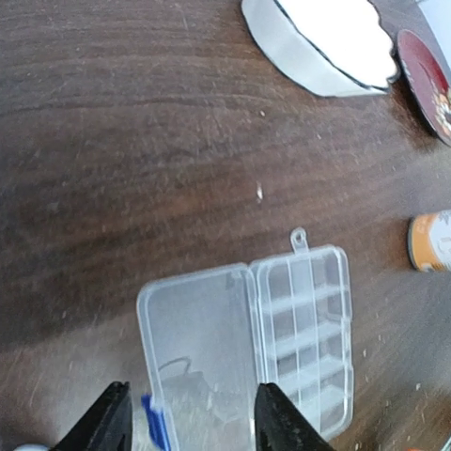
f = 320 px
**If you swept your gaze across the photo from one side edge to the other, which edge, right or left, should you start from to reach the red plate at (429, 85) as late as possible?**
Left

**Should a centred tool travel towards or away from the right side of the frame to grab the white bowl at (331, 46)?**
Towards

